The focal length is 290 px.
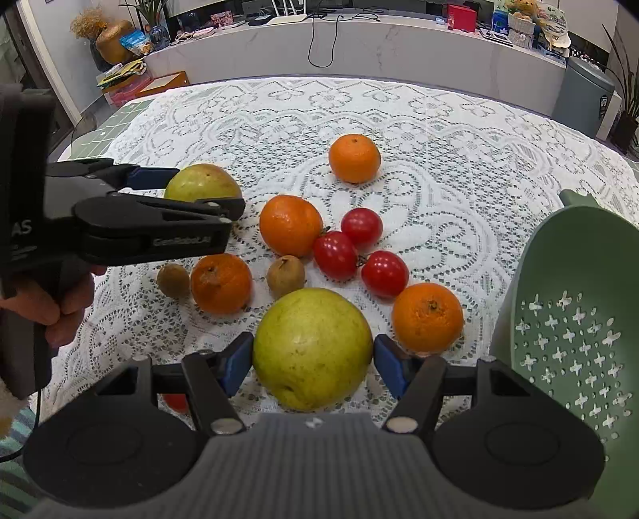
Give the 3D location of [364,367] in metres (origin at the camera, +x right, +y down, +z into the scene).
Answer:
(0.022, 0.044, 0.127)

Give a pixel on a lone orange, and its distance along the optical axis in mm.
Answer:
[354,158], 238 mm

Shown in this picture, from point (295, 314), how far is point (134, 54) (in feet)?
7.493

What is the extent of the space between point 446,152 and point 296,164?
0.160 metres

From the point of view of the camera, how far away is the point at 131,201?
133mm

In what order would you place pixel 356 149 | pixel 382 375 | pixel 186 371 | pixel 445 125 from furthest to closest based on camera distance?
pixel 445 125 > pixel 356 149 > pixel 382 375 > pixel 186 371

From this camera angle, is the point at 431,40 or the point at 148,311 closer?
the point at 148,311

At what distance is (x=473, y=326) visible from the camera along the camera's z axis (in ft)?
0.596

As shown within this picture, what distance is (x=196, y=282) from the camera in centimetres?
18.8

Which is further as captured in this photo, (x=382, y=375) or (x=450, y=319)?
(x=450, y=319)

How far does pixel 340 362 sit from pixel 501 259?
169 mm

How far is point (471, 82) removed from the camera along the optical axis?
1.063 m

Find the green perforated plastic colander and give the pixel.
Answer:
(575,319)

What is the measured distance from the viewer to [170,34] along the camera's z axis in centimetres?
135.4

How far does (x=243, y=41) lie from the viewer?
119.7 cm

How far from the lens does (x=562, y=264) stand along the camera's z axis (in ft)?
0.497

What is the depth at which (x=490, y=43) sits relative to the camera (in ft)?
2.801

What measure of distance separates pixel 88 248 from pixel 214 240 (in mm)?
68

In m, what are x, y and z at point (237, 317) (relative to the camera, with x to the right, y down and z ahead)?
(-0.055, 0.034, 0.207)
